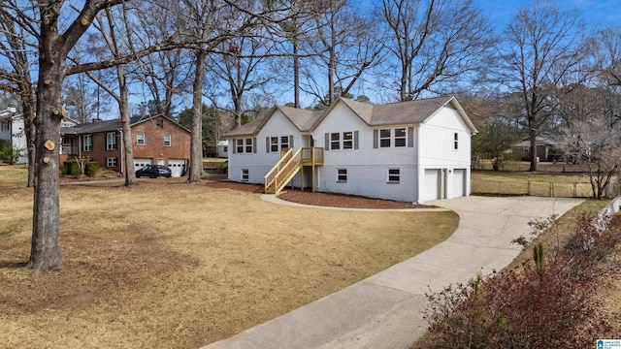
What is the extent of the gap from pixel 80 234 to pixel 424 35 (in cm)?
3262

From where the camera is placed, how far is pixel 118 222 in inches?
440

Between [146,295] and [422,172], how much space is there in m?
17.6

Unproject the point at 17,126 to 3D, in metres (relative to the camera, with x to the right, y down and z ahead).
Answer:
(-32.61, -5.35, 41.53)

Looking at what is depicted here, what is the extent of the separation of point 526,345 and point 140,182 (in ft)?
82.0

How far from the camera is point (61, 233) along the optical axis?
9.30 m

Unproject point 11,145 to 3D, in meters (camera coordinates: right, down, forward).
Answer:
(-30.66, -2.93, 38.16)

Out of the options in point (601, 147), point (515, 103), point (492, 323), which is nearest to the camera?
point (492, 323)

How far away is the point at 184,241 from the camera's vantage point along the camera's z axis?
29.9ft

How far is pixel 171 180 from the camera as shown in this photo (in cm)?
2780

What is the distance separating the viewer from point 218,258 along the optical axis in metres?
8.00

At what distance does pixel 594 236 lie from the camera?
8.59m

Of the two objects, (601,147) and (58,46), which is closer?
(58,46)

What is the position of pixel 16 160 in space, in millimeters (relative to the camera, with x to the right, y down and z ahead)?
(-29940, -1435, 38000)

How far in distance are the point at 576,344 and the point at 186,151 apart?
4147 centimetres

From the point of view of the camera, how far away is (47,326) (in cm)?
469

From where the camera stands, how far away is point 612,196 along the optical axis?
20938 mm

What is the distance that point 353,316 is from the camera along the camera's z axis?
5492mm

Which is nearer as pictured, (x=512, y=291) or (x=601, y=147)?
(x=512, y=291)

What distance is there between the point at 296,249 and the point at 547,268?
5.20 m

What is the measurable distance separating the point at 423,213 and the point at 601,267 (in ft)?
27.1

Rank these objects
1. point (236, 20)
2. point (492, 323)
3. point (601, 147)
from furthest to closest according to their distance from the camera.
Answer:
point (601, 147)
point (236, 20)
point (492, 323)
